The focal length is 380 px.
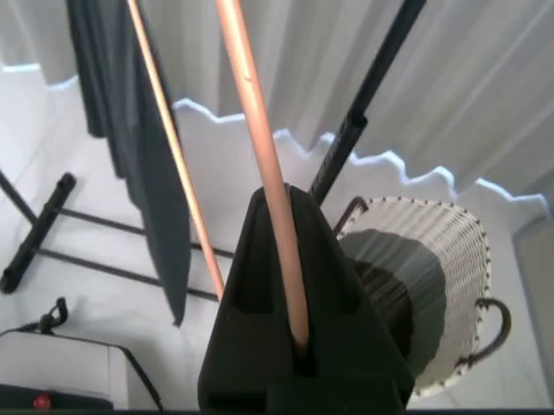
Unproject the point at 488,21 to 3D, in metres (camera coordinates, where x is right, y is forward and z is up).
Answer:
(0.563, 1.020, 0.497)

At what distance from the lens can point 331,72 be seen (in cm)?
116.1

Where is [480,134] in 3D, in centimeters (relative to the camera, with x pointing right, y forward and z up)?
(72.7, 137.6, 26.3)

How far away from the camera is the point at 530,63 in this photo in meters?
1.145

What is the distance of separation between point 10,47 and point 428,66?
1464mm

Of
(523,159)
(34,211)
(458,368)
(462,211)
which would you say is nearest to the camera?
(458,368)

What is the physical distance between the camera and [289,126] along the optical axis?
1.450 metres

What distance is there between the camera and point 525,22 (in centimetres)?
102.7

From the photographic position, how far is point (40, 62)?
1288mm

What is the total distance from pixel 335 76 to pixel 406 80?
231mm

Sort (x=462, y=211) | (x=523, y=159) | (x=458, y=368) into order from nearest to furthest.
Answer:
(x=458, y=368), (x=462, y=211), (x=523, y=159)

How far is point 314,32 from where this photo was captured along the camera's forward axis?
42.73 inches

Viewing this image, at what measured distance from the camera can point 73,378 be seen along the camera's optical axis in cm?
67.5

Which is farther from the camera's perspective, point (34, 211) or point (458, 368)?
point (34, 211)

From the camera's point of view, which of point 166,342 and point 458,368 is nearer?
point 458,368

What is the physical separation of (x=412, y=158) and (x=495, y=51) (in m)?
0.469

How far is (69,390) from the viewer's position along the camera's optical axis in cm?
66.1

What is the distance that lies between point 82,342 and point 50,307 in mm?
341

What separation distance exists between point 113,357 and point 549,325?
1280mm

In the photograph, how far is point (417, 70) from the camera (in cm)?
117.4

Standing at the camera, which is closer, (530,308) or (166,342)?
(166,342)

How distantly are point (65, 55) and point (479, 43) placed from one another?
1.372 m

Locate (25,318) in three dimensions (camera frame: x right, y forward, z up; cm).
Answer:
(-68.3, 95.1, -30.4)
